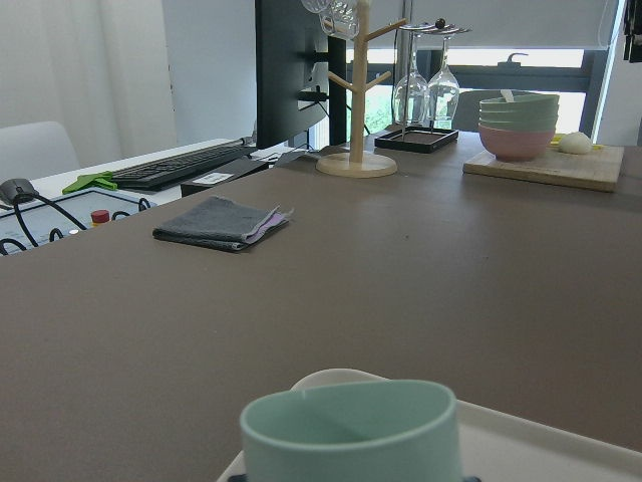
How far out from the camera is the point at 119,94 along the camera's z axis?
2.27 m

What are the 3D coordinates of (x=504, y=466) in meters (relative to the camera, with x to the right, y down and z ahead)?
(0.096, 0.117, 0.244)

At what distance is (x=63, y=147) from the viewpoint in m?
1.82

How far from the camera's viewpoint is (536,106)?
2.528ft

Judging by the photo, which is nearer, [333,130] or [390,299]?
[390,299]

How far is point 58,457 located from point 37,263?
288 millimetres

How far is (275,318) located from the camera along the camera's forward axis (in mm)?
380

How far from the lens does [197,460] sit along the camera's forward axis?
24.9 cm

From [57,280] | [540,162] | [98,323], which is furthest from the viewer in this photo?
[540,162]

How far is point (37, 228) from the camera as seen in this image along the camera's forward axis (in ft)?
2.52

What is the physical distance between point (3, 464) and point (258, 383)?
14.4 cm

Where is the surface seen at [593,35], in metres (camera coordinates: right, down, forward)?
(1.094, -0.838, 1.868)

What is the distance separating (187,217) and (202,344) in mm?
258

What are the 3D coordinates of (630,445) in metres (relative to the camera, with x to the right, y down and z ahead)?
(0.172, 0.112, 0.258)

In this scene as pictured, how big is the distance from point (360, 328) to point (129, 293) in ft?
0.69

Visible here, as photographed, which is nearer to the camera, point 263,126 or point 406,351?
point 406,351

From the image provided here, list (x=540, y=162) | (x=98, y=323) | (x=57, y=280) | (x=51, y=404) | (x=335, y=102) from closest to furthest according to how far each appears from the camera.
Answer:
(x=51, y=404)
(x=98, y=323)
(x=57, y=280)
(x=540, y=162)
(x=335, y=102)

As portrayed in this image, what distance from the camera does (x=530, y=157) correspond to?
2.682ft

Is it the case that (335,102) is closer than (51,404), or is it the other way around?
(51,404)

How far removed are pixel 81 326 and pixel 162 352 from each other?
8.1 cm

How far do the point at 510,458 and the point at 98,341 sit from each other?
28.9 centimetres

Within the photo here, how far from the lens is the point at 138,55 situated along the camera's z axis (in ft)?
6.97

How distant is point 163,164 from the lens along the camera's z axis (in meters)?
1.24
